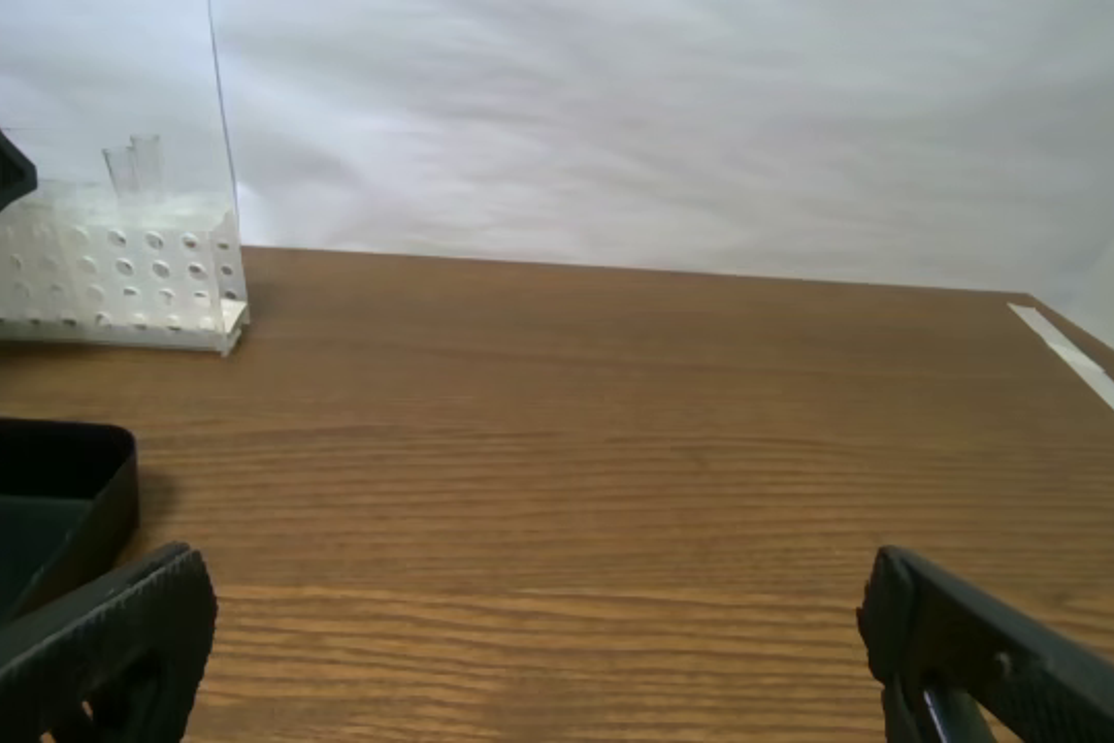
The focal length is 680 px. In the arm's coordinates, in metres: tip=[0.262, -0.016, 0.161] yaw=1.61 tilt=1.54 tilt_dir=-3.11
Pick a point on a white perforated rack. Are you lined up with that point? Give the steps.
White perforated rack: at (77, 275)
Spot straight below the gripper: below the picture
Offset right in the picture ≈ -0.285 m
Offset up in the picture ≈ 0.321 m
Picture right, in the arm's axes = (cos(yaw), sin(yaw)) = (cos(1.61), sin(1.61)) = (-0.039, 0.999)
Picture up, in the arm's axes = (-sin(yaw), cos(yaw)) = (-0.999, -0.039)
Move = offset right * picture right + offset up * picture up = -0.285 * (-0.039, 0.999) + 0.321 * (-0.999, -0.039) = (-0.310, -0.297) m
Goal = tip + move = (0.262, -0.016) + (-0.310, -0.297) = (-0.048, -0.313) m
Distance to move = sqrt((-0.310)^2 + (-0.297)^2) = 0.429 m
Lined up (within 0.02 m)? 0.429 >= 0.02, so no
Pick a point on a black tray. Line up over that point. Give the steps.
Black tray: at (9, 502)
Spot straight below the gripper: below the picture
Offset right in the picture ≈ -0.250 m
Offset up in the picture ≈ 0.182 m
Picture right, in the arm's axes = (cos(yaw), sin(yaw)) = (cos(1.61), sin(1.61)) = (-0.039, 0.999)
Picture up, in the arm's axes = (-sin(yaw), cos(yaw)) = (-0.999, -0.039)
Move = offset right * picture right + offset up * picture up = -0.250 * (-0.039, 0.999) + 0.182 * (-0.999, -0.039) = (-0.172, -0.257) m
Goal = tip + move = (0.262, -0.016) + (-0.172, -0.257) = (0.090, -0.273) m
Distance to move = sqrt((-0.172)^2 + (-0.257)^2) = 0.309 m
Lined up before the move (within 0.02 m)? 0.309 >= 0.02, so no
